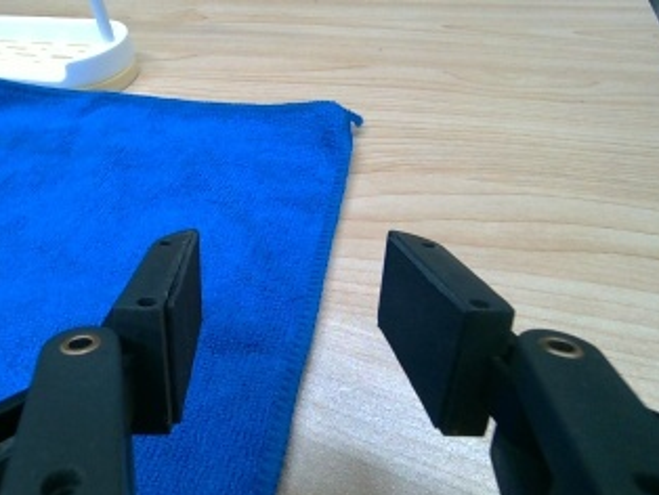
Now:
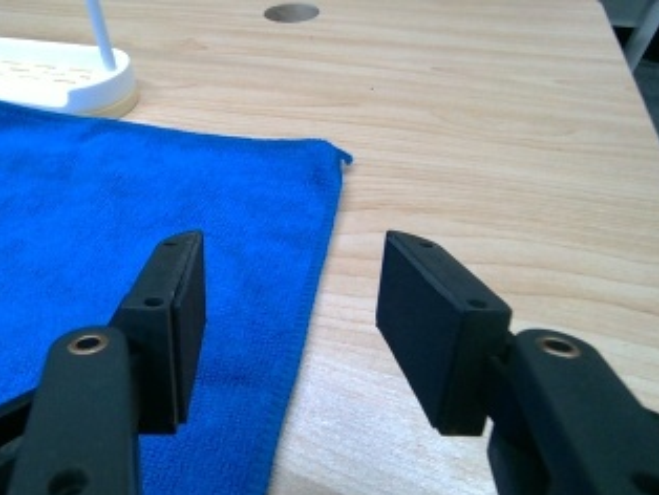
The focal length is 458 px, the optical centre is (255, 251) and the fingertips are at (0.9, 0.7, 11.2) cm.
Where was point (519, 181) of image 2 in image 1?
[540, 136]
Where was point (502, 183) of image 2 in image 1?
[522, 139]
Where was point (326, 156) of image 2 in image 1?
[335, 118]
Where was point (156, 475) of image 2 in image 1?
[168, 445]
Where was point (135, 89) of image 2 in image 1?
[135, 61]
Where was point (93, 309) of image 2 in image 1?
[98, 281]
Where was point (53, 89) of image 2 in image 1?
[51, 65]
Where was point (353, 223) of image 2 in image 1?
[366, 185]
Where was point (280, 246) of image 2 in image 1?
[290, 211]
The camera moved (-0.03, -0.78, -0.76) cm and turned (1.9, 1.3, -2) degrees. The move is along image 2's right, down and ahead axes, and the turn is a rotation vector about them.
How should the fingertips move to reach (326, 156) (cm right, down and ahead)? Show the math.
Match in image 1: (335, 118)
Lens distortion: small
With the camera's turn undone = (335, 118) rotated by (-1.9, -1.3, 2) degrees = (328, 137)
Disparity in y = 137 - 156 = -19 px
Pixels from centre = 137 - 251 = -114 px
Depth = (focal length * move down - pixels from centre * move ahead) / disparity = (458 * (-0.78) - (-114) * (-0.76)) / (-19) = (-357.24 - 86.64) / (-19) = -443.88 / (-19) = 23.4 cm
Right of the camera = (x - centre x) * depth / focal length = (326 - 255) * 23.4 / 458 = 3.6 cm
Down from the camera = (y - centre y) * depth / focal length = (156 - 251) * 23.4 / 458 = -4.9 cm
Offset = (right, down, depth) - fingertips = (3.6, -4.9, 23.4) - (0.9, 0.7, 11.2) = (2.7, -5.6, 12.2) cm
Would the fingertips close on that exact spot? no
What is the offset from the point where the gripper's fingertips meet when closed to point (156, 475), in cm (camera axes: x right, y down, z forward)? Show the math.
Match in image 1: (168, 445)
Lens distortion: small
With the camera's turn undone = (168, 445) rotated by (-1.9, -1.3, 2) degrees = (149, 461)
Disparity in y = 461 - 475 = -14 px
Pixels from centre = 461 - 251 = 210 px
Depth = (focal length * move down - pixels from centre * move ahead) / disparity = (458 * (-0.78) - 210 * (-0.76)) / (-14) = (-357.24 - (-159.6)) / (-14) = -197.64 / (-14) = 14.1 cm
Right of the camera = (x - centre x) * depth / focal length = (156 - 255) * 14.1 / 458 = -3.0 cm
Down from the camera = (y - centre y) * depth / focal length = (475 - 251) * 14.1 / 458 = 6.9 cm
Offset = (right, down, depth) - fingertips = (-3.0, 6.9, 14.1) - (0.9, 0.7, 11.2) = (-3.9, 6.2, 2.9) cm
Would the fingertips close on that exact spot? no
